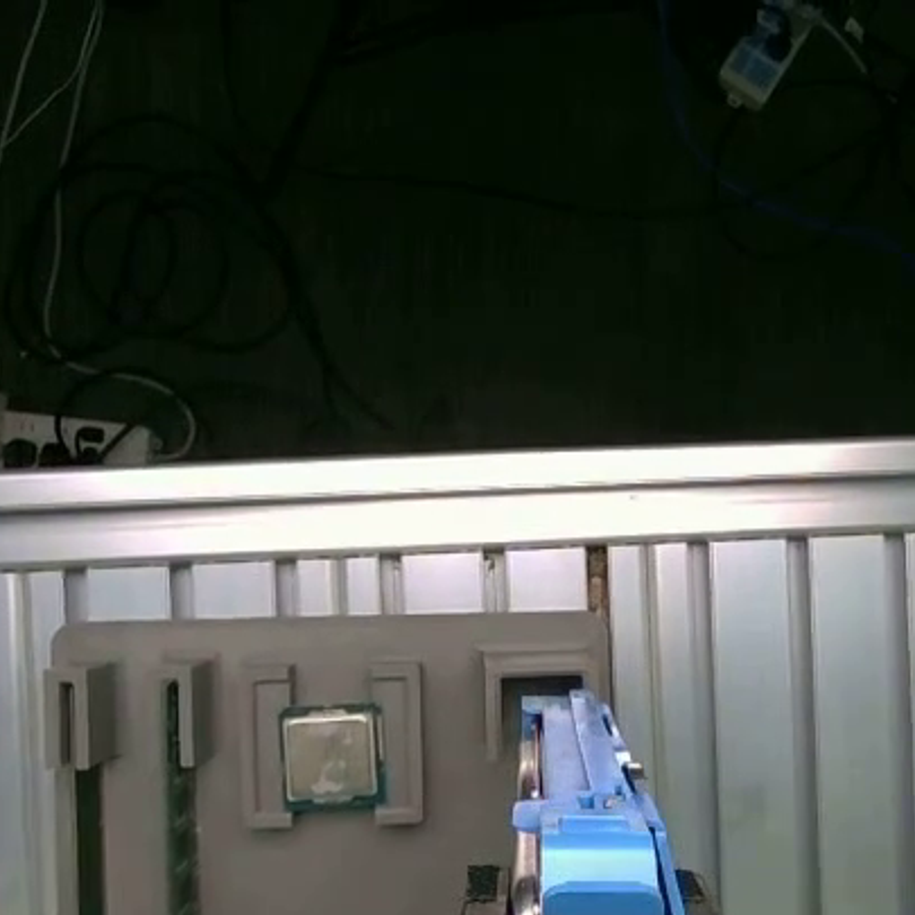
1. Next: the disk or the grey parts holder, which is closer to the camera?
Looks like the disk.
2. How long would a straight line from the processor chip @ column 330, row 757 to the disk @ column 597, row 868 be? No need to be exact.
approx 21 centimetres
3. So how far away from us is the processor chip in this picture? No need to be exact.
The camera is 32 centimetres from the processor chip.
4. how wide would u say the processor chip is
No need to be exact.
4 centimetres
